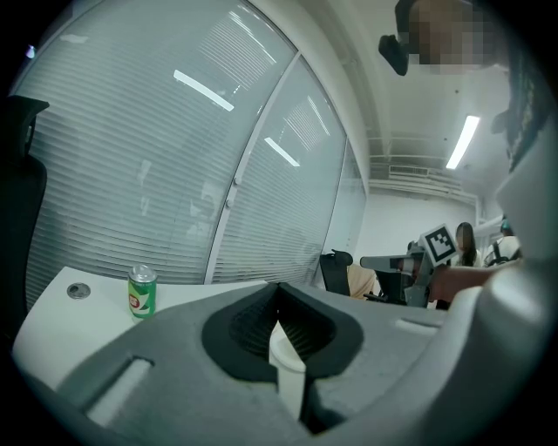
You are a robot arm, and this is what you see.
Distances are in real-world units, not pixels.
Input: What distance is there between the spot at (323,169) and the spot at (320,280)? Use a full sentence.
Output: Going straight from the spot at (323,169) to the spot at (320,280) covers 1.25 meters.
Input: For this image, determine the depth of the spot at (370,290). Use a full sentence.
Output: Judging by eye, the spot at (370,290) is 2.13 meters from the camera.
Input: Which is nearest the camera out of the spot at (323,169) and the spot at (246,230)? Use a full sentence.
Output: Depth-wise, of the spot at (323,169) and the spot at (246,230), the nearer is the spot at (246,230).
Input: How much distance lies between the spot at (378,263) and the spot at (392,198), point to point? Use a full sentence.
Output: Going straight from the spot at (378,263) to the spot at (392,198) covers 3.87 meters.
